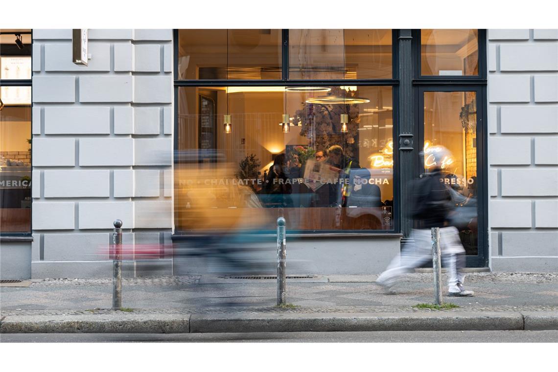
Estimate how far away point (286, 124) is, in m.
11.50
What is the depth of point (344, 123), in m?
11.55
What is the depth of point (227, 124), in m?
11.43
